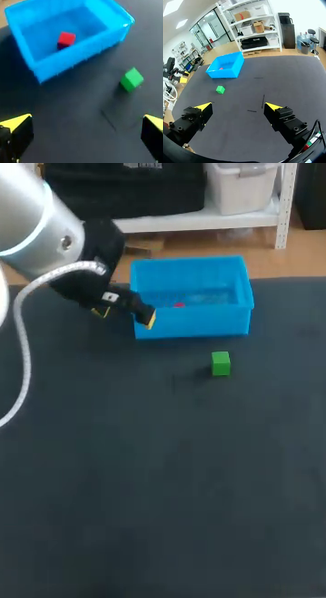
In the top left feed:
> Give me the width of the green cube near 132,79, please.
Probably around 4.7 centimetres.
